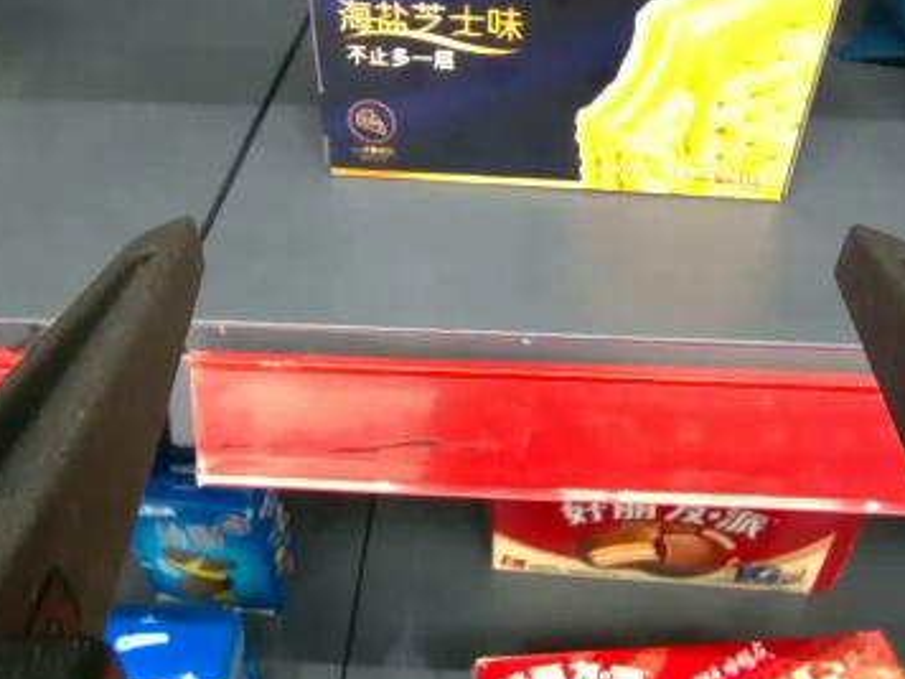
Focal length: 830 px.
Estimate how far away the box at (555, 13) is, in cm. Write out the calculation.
Actual size ~ 18.1 cm
Edges: (311, 0), (829, 29)
Size in the image = sqrt((829 - 311)**2 + (29 - 0)**2) = 519 px
Distance = focal length * actual size / size in the image = 830 * 18.1 / 519 = 28.9 cm
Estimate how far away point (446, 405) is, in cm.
24.7
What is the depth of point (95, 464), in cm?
8.5
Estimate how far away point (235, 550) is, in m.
0.574
